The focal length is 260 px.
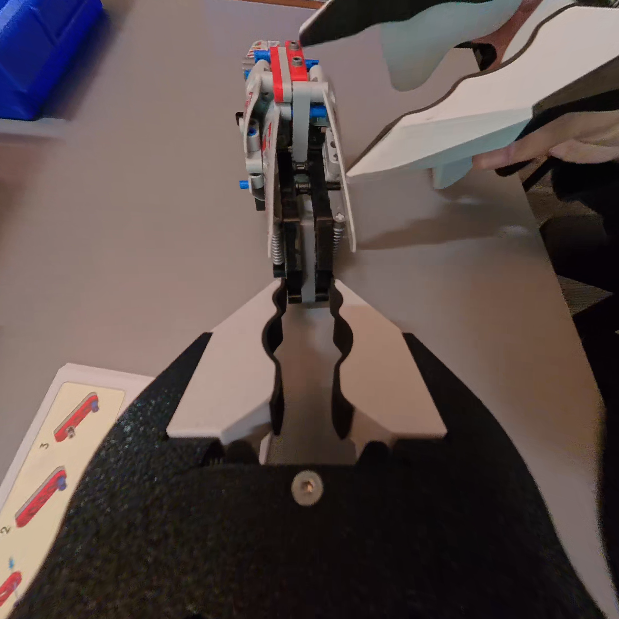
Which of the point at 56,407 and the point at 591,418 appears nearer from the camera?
the point at 56,407

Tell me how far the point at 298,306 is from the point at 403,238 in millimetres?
102

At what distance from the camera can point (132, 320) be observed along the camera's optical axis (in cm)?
16.5

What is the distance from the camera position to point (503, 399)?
0.165 metres

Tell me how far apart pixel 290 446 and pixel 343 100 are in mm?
313

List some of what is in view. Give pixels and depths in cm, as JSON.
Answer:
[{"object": "partly built Lego truck", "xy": [294, 134], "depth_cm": 12.6}, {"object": "red beam", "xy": [277, 72], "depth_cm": 11.5}, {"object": "instruction booklet", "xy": [50, 469], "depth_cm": 13.4}]

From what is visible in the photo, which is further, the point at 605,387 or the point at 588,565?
the point at 605,387

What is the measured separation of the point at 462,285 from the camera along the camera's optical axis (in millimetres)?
194

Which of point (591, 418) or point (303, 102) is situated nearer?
point (303, 102)

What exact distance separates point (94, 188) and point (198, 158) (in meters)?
0.082

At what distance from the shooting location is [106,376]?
5.99 inches

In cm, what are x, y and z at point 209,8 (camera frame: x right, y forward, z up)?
(-11.6, 30.0, 34.8)

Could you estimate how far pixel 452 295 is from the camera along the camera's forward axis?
0.190m

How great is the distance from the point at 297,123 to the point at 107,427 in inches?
7.33

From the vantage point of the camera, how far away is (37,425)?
0.140 meters

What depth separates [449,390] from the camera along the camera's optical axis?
74mm

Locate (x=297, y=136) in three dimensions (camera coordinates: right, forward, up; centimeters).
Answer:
(-0.6, 12.7, 8.5)
